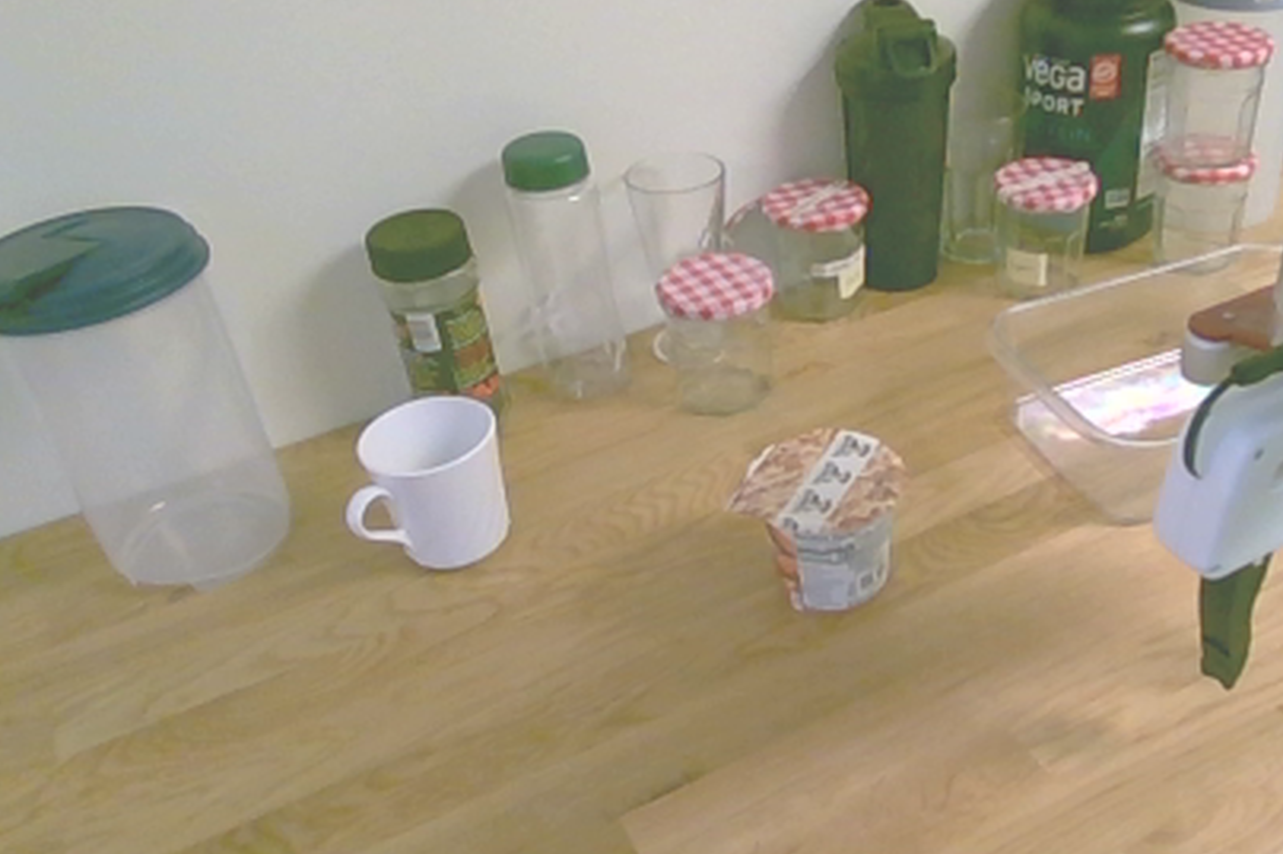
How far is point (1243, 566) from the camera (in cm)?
55.2
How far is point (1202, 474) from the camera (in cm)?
50.7
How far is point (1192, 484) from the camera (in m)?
0.512
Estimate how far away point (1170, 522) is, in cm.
52.8
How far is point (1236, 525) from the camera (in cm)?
51.6
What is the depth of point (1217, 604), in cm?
58.6
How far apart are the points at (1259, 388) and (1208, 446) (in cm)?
3.0
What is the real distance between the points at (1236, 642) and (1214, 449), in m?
0.131
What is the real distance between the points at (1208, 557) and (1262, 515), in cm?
3.0
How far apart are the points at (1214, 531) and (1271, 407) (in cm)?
5.5
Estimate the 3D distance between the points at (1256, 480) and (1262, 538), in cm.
3.7
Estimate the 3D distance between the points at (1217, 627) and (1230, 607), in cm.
2.0
